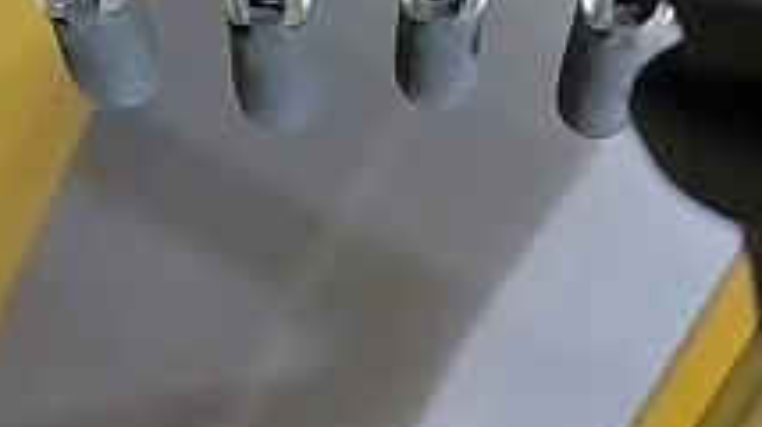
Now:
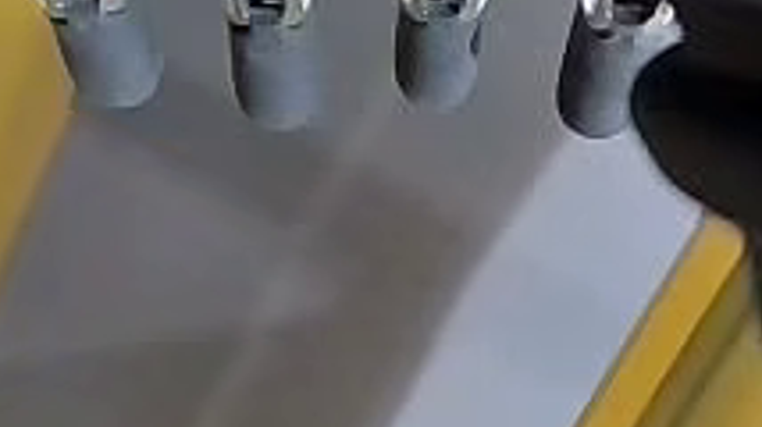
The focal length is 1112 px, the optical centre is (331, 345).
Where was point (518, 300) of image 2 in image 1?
[517, 359]
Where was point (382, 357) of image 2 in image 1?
[380, 416]
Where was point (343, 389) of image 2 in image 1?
out of view
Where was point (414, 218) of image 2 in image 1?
[412, 276]
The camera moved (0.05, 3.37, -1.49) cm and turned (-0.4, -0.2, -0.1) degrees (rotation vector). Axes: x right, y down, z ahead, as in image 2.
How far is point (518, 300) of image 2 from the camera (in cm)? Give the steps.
In image 1: (517, 359)
Lens distortion: small
With the camera's turn undone = (517, 359) rotated by (0.4, 0.2, 0.1) degrees = (521, 352)
Disparity in y = 352 - 300 = 52 px
Pixels from centre = 352 - 345 = 7 px
Depth = (focal length * move down - pixels from centre * move ahead) / disparity = (1112 * 3.37 - 7 * (-1.49)) / 52 = (3747.44 - (-10.43)) / 52 = 3757.87 / 52 = 72.3 cm
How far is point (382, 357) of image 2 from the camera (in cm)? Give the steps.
In image 1: (380, 416)
Lens distortion: small
With the camera's turn undone = (380, 416) rotated by (0.4, 0.2, 0.1) degrees = (384, 408)
Disparity in y = 408 - 357 = 51 px
Pixels from centre = 408 - 345 = 63 px
Depth = (focal length * move down - pixels from centre * move ahead) / disparity = (1112 * 3.37 - 63 * (-1.49)) / 51 = (3747.44 - (-93.87)) / 51 = 3841.31 / 51 = 75.3 cm
